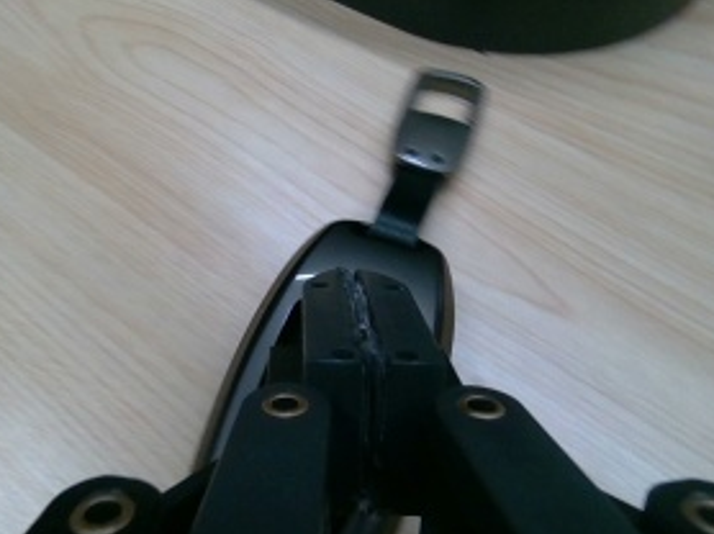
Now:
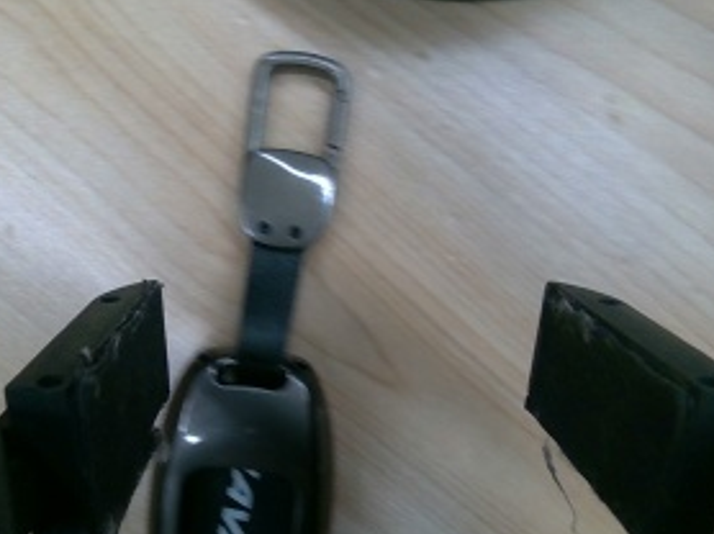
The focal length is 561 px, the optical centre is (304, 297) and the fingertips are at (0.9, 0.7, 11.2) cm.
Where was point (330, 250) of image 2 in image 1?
[472, 200]
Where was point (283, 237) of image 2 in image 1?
[428, 161]
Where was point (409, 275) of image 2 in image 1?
[551, 219]
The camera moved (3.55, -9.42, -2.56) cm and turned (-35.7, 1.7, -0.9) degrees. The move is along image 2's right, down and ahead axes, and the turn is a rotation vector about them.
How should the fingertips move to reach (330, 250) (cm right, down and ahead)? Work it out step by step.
Match in image 1: (472, 200)
Lens distortion: small
Corrected for the turn = (472, 200) rotated by (35.7, -1.7, 0.9) degrees = (522, -265)
Shift in y = -265 − 250 = -515 px
Pixels from centre = -265 − 297 = -562 px
Depth = (focal length × move down − pixels from centre × move ahead) / shift = (561 × (-9.42) − (-562) × (-2.56)) / (-515) = (-5284.62 − 1438.72) / (-515) = -6723.34 / (-515) = 13.1 cm
Right of the camera = (x − centre x) × depth / focal length = (330 − 304) × 13.1 / 561 = 0.6 cm
Down from the camera = (y − centre y) × depth / focal length = (250 − 297) × 13.1 / 561 = -1.1 cm
Offset = (right, down, depth) − fingertips = (0.6, -1.1, 13.1) − (0.9, 0.7, 11.2) = (-0.3, -1.8, 1.9) cm
If I closed now, would that point be between the fingertips? no
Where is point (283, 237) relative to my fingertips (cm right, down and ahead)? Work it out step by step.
Match in image 1: (428, 161)
Lens distortion: small
Corrected for the turn = (428, 161) rotated by (35.7, -1.7, 0.9) degrees = (473, -348)
Shift in y = -348 − 237 = -585 px
Pixels from centre = -348 − 297 = -645 px
Depth = (focal length × move down − pixels from centre × move ahead) / shift = (561 × (-9.42) − (-645) × (-2.56)) / (-585) = (-5284.62 − 1651.2) / (-585) = -6935.82 / (-585) = 11.9 cm
Right of the camera = (x − centre x) × depth / focal length = (283 − 304) × 11.9 / 561 = -0.4 cm
Down from the camera = (y − centre y) × depth / focal length = (237 − 297) × 11.9 / 561 = -1.3 cm
Offset = (right, down, depth) − fingertips = (-0.4, -1.3, 11.9) − (0.9, 0.7, 11.2) = (-1.3, -2.0, 0.7) cm
If I closed now, would that point be between the fingertips? maybe
